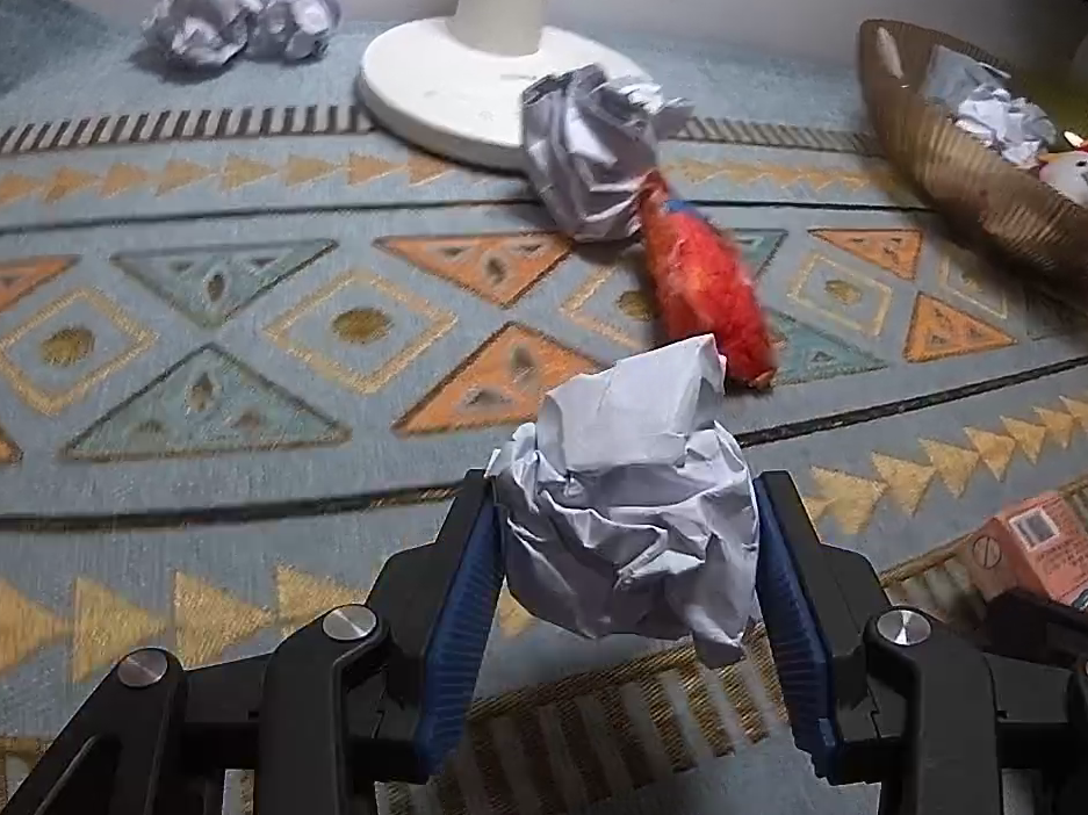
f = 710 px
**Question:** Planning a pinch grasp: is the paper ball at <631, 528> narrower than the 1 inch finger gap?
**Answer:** No.

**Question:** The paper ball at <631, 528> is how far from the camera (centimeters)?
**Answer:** About 9.9 centimeters.

